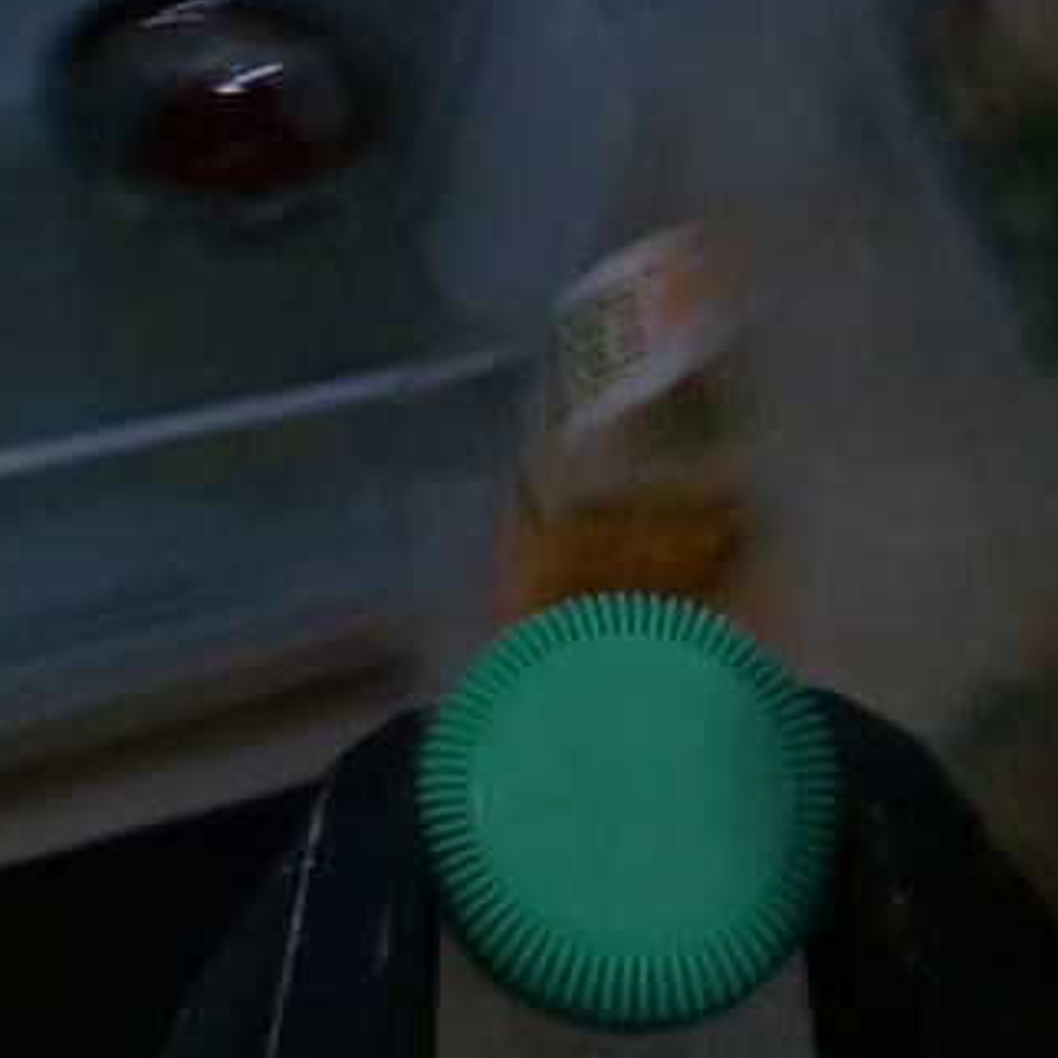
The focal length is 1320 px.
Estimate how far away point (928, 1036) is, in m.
0.074
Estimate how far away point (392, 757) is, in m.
0.098
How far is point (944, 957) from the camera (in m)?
0.076
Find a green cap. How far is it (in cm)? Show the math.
Pixel: (629, 767)
Edges: (627, 596), (627, 1026)
Size in pixels = 1026 − 596 = 430 px
True size ≈ 3.0 cm
Depth = focal length × true size / size in pixels = 1320 × 3.0 / 430 = 9.2 cm
